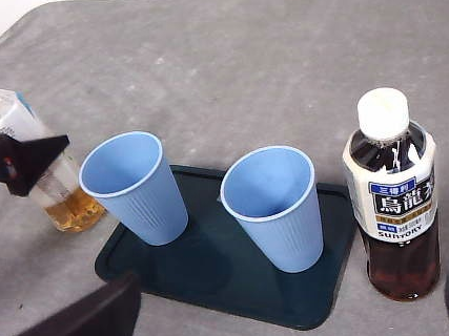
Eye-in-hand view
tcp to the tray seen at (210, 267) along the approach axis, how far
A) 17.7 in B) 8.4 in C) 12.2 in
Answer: C
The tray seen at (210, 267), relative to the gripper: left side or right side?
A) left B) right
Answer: A
